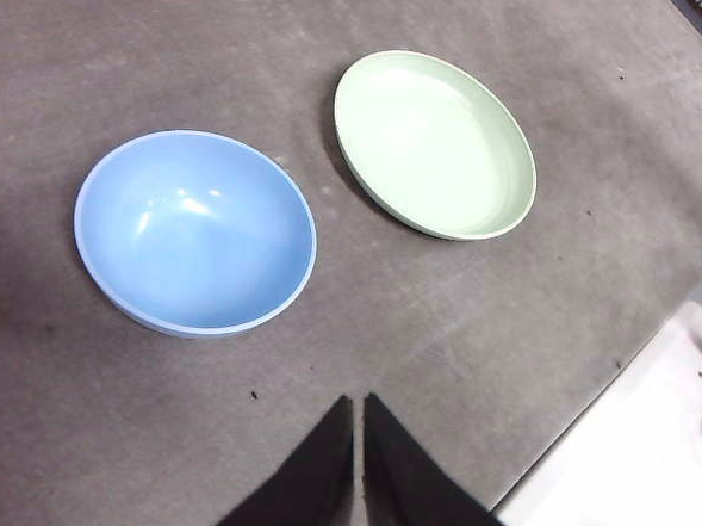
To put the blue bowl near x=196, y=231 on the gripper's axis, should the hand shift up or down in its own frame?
down
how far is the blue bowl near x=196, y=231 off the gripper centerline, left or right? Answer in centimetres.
left 11.1 cm
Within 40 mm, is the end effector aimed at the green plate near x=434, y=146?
no
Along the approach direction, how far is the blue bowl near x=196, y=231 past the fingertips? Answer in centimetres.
24.7 cm
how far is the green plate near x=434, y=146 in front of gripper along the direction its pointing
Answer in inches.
16.2 in
